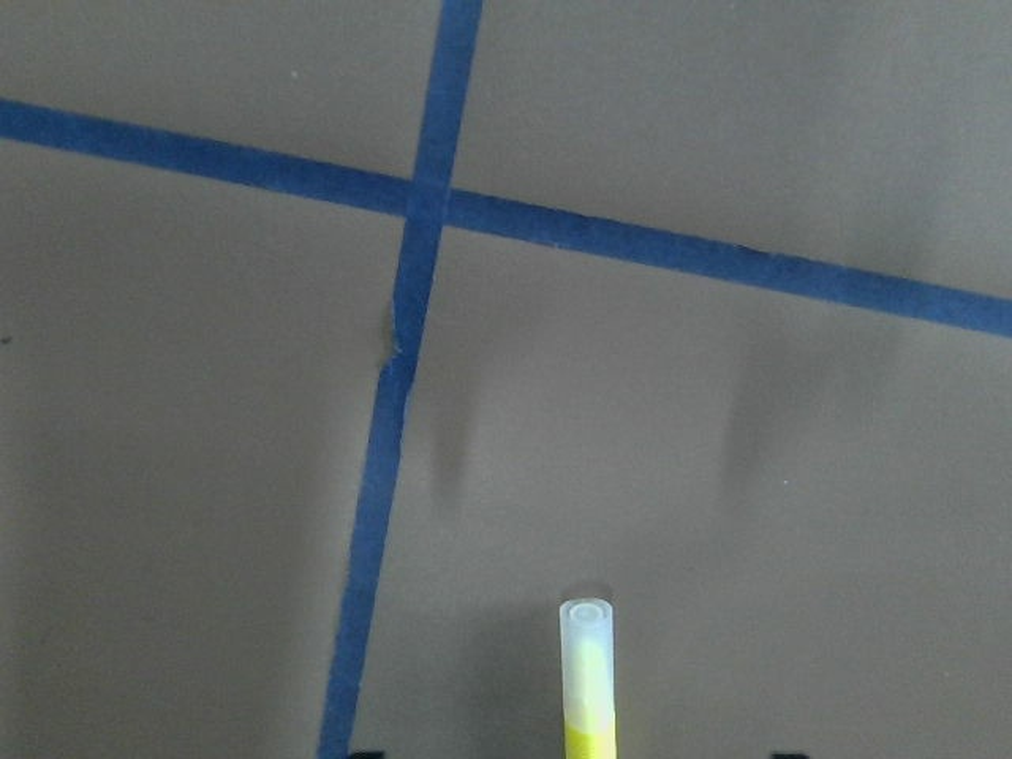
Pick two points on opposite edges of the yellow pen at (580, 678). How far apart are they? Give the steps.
Real size ≈ 1.5 cm
Opposite edges: (563, 679), (612, 678)
Size in pixels = √((612 − 563)² + (679 − 678)²) = 49 px
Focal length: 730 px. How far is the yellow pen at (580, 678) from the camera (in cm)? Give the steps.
Distance = focal length × real size / size in pixels = 730 × 1.5 / 49 = 22.3 cm
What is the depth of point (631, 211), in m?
0.198
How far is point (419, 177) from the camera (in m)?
0.196
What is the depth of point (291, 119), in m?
0.193
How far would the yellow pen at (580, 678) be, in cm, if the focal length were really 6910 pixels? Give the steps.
Distance = focal length × real size / size in pixels = 6910 × 1.5 / 49 = 211.5 cm
